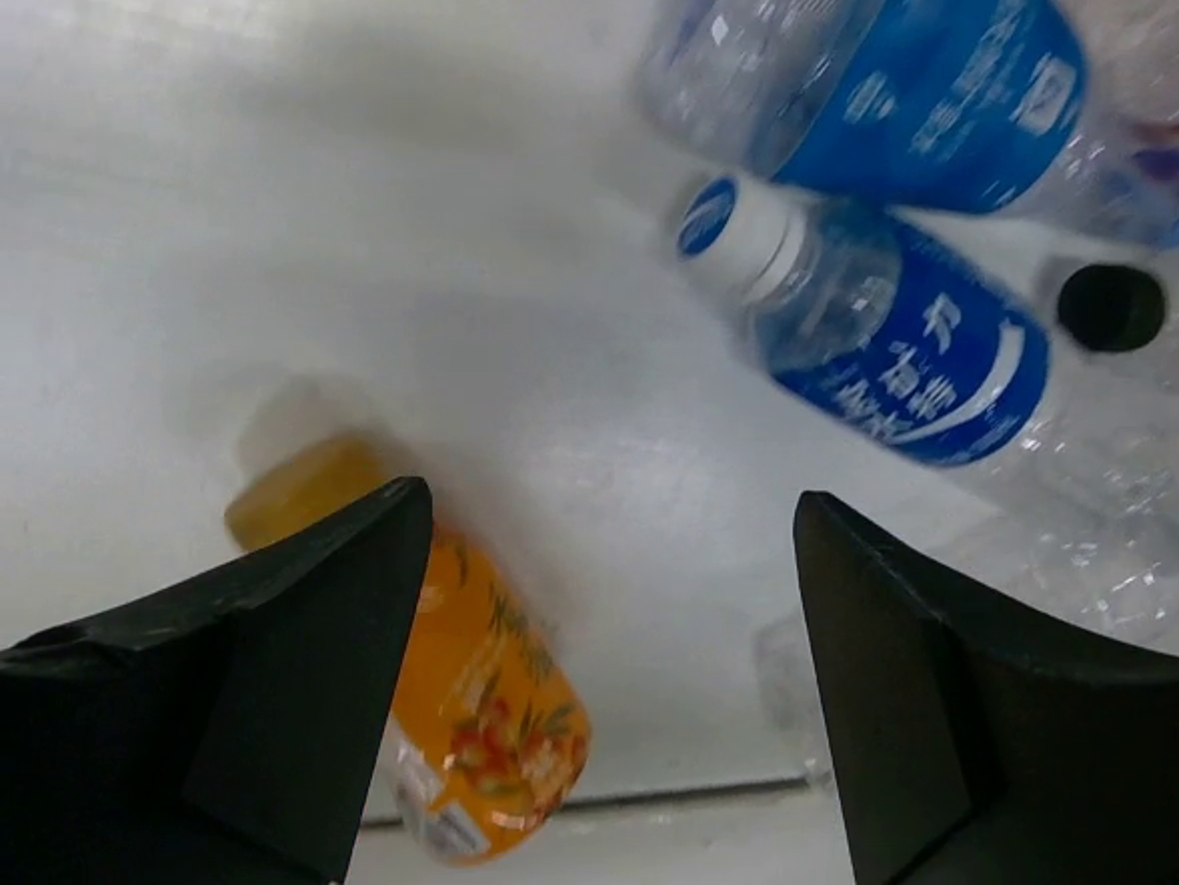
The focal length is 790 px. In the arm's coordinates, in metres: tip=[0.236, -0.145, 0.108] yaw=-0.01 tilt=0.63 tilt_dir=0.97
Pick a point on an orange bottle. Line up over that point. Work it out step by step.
Orange bottle: at (487, 743)
Where the gripper would land: (497, 353)
Gap right in the picture ≈ -0.022 m
Gap up in the picture ≈ -0.087 m
Picture right, in the arm's axes = (cos(yaw), sin(yaw)) = (cos(-0.01), sin(-0.01)) = (1.000, -0.010)
Picture up, in the arm's axes = (-sin(yaw), cos(yaw)) = (0.010, 1.000)
Move = gap right × picture right + gap up × picture up = -0.022 × (1.000, -0.010) + (-0.087) × (0.010, 1.000) = (-0.023, -0.087) m
New position = tip + move = (0.236, -0.145) + (-0.023, -0.087) = (0.213, -0.232) m
Length of the move = √((-0.023)² + (-0.087)²) = 0.090 m
Lined up to begin with (within 0.02 m)? 0.090 ≥ 0.02, so no
